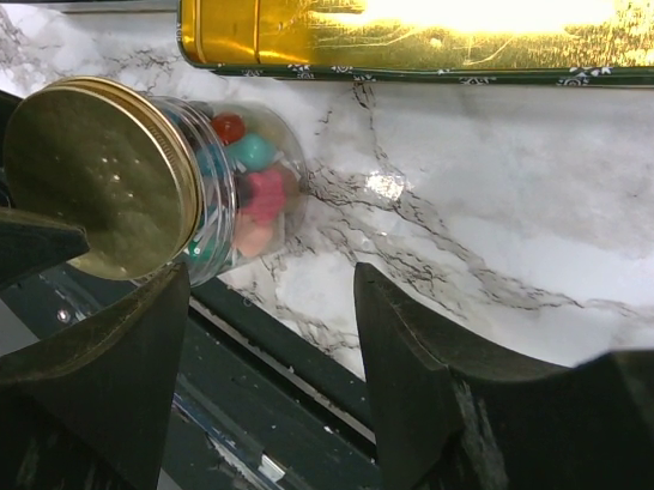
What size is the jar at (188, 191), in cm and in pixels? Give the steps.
True span ≈ 12.8 cm
Edges: (4, 162), (304, 210)
Apparent span = √((304 - 4)² + (210 - 162)²) = 304 px
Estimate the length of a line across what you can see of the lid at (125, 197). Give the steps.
True span ≈ 7.8 cm
Edges: (32, 96), (176, 253)
Apparent span = √((176 - 32)² + (253 - 96)²) = 213 px
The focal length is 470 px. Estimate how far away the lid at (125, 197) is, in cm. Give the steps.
Depth = focal length · true span / apparent span = 470 · 7.8 / 213 = 17.2 cm
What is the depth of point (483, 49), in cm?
16.5
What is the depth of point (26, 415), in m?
0.057
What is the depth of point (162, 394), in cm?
11.4
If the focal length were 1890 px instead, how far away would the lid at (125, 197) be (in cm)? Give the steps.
Depth = focal length · true span / apparent span = 1890 · 7.8 / 213 = 69.2 cm
